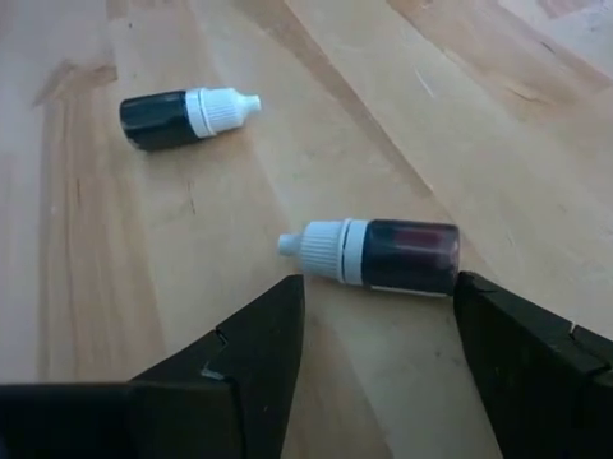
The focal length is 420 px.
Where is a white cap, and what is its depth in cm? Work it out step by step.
Position in the image: (219, 107)
Endpoints: (188, 112), (249, 112)
Size in the image = 249 - 188 = 61 px
True size ≈ 1.4 cm
Distance from the camera = focal length * true size / size in the image = 420 * 1.4 / 61 = 9.6 cm
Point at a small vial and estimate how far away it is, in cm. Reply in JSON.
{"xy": [381, 254], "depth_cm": 7.4}
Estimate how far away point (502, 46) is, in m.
0.113
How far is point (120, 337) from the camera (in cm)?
7.9
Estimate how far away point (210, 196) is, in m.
0.095
